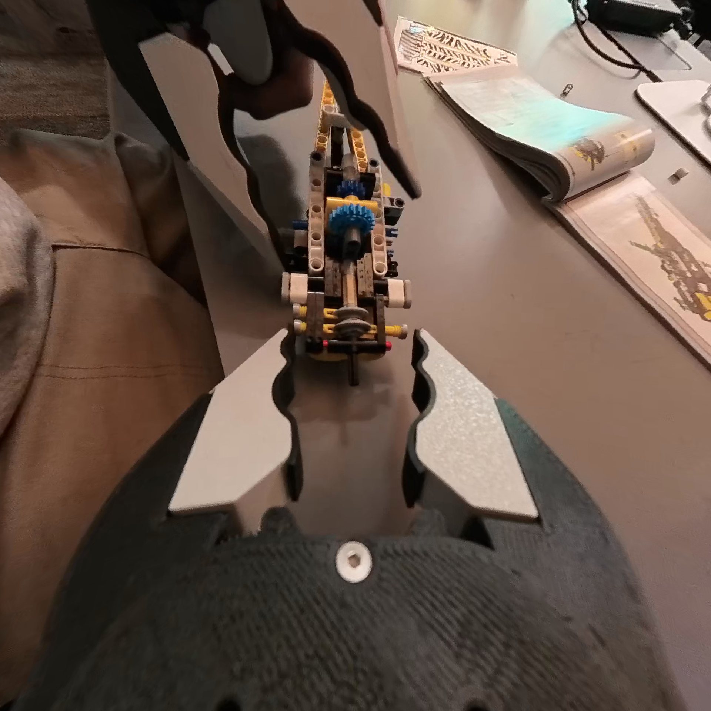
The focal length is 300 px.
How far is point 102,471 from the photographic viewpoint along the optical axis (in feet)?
0.538

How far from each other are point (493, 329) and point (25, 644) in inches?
12.19

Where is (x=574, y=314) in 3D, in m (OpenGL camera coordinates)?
(0.156, 0.029, -0.213)

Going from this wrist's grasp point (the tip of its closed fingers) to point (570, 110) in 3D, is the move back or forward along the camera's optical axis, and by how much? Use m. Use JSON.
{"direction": "forward", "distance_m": 0.141}

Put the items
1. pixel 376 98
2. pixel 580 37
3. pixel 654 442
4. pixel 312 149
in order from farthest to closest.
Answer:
pixel 580 37 → pixel 312 149 → pixel 654 442 → pixel 376 98

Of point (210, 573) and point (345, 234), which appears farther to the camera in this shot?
point (345, 234)

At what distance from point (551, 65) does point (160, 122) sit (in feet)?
1.526

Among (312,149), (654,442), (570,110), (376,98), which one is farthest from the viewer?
(570,110)

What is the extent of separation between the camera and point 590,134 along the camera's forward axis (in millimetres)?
255

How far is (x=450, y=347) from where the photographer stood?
186 millimetres

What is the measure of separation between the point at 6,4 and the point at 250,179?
2.470ft

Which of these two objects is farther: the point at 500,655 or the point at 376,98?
the point at 376,98

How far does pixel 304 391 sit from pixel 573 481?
0.121 m

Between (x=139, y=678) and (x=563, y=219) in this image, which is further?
(x=563, y=219)

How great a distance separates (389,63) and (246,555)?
6.99 inches

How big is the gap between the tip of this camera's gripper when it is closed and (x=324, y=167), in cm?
8.7

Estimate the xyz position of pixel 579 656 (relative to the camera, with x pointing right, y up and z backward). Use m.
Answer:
(0.030, -0.041, -0.041)

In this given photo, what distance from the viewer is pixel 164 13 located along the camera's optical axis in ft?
0.402

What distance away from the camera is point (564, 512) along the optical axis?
61 mm

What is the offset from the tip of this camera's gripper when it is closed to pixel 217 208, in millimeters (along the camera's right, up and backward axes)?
(-91, 82, -44)

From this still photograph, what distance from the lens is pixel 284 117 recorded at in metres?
0.243

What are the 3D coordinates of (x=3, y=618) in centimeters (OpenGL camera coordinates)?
(-16.9, -12.6, -14.3)

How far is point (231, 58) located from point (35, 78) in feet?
6.031

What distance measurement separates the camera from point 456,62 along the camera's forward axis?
32.4cm

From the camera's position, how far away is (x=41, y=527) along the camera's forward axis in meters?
0.149

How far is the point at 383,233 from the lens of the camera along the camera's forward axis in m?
0.155

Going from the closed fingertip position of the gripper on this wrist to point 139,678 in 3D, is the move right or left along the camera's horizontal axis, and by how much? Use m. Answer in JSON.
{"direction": "left", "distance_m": 0.028}
